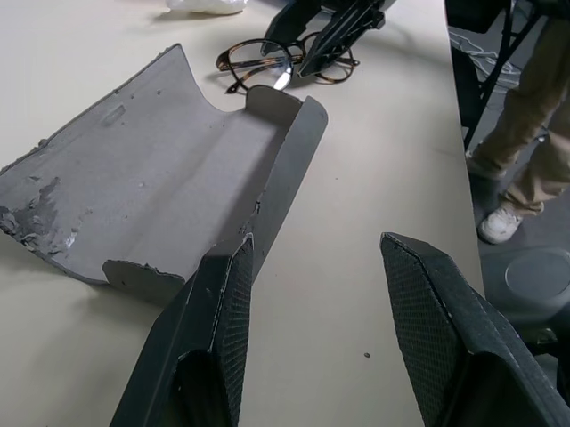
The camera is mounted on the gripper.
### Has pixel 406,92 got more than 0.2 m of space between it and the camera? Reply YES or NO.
YES

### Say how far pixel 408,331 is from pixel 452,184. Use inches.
About 7.2 in.

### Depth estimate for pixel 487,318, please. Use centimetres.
That's 6.3 cm.

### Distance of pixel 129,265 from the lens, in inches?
5.3 in.

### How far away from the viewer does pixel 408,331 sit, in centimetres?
Depth: 8.3 cm.

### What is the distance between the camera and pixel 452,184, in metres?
It's about 0.238 m away.

